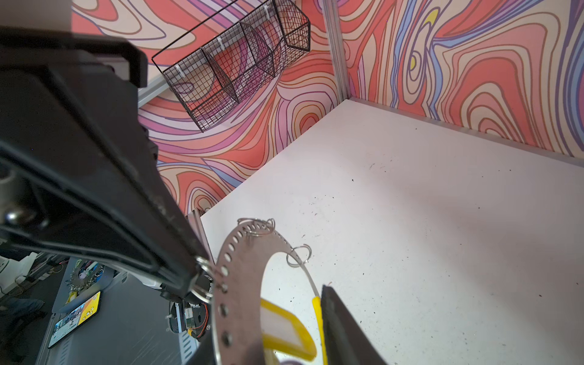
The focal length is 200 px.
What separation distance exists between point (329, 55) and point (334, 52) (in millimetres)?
19

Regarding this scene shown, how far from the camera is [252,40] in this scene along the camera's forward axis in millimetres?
590

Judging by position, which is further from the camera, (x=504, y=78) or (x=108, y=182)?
(x=504, y=78)

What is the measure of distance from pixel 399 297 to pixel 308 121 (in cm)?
64.9

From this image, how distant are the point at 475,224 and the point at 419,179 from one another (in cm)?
13.4

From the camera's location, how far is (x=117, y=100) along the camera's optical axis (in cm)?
7.6

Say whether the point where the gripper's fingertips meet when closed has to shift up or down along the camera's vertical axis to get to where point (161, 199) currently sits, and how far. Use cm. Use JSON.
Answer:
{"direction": "up", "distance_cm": 4.5}

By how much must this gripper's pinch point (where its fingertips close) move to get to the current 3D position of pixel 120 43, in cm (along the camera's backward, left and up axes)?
(-0.6, 7.7, 11.4)

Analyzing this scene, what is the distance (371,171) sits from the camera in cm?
55.9

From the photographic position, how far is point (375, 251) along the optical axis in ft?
1.405

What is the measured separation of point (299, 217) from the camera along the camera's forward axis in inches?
21.88

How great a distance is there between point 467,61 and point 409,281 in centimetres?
48.2

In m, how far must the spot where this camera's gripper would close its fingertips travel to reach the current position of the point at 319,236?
0.421

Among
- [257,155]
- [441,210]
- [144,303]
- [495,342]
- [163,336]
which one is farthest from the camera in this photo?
[257,155]

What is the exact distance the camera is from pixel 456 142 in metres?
0.513

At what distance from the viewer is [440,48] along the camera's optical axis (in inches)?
19.63

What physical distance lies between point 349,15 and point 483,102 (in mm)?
443

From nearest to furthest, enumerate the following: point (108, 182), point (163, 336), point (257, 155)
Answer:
point (108, 182) < point (163, 336) < point (257, 155)

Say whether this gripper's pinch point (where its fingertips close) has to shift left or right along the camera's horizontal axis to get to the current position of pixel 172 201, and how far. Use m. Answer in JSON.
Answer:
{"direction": "left", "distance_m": 0.038}

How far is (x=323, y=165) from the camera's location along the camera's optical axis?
0.644 meters

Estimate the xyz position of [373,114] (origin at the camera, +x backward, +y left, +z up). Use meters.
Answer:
(-0.705, -0.321, 0.219)

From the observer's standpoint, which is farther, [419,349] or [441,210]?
[441,210]

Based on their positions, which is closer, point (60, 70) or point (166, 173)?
point (60, 70)

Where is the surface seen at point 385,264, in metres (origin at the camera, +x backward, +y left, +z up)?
(-0.406, -0.209, -0.153)

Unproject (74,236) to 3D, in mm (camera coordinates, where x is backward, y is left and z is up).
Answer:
(-82, 83, -21)

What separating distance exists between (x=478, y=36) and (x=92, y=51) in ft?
2.135

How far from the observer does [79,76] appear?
70 millimetres
